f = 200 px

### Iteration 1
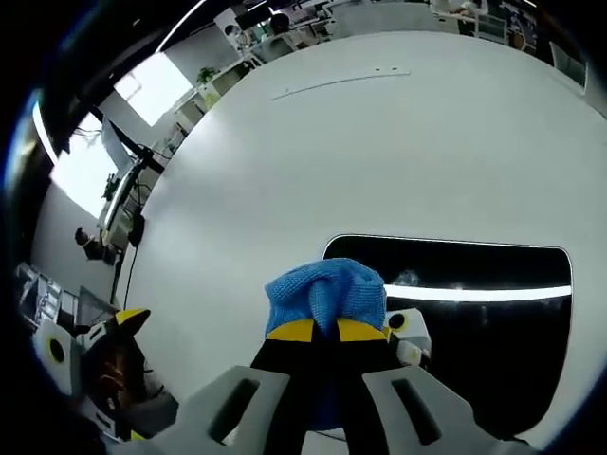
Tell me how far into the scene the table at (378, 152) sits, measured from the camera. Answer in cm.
Around 18.9 cm
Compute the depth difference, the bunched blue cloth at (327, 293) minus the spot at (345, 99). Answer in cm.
Around -15.9 cm

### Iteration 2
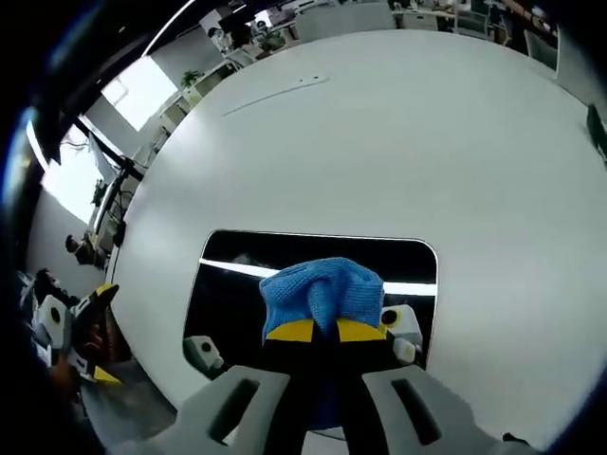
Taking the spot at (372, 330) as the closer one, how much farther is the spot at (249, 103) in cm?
Around 28.8 cm

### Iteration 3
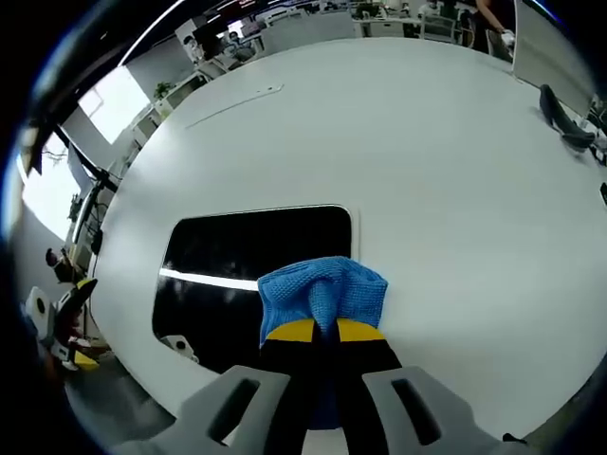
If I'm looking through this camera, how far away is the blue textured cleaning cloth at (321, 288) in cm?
Around 10.8 cm
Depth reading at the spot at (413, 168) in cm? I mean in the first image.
Around 16.5 cm
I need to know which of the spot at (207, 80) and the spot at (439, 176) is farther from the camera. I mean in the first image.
The spot at (207, 80)
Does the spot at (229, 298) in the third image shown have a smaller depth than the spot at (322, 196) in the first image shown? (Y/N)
Y
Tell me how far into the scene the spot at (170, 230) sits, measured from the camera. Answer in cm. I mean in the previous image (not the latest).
Around 26.8 cm
